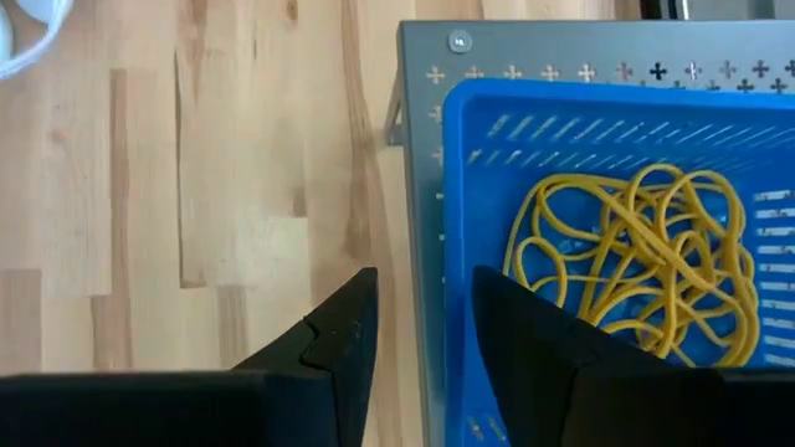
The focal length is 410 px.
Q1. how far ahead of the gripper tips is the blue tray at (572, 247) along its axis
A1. 4.5 cm more.

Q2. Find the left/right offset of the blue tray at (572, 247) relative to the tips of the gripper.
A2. I'd say 5.6 cm to the right.

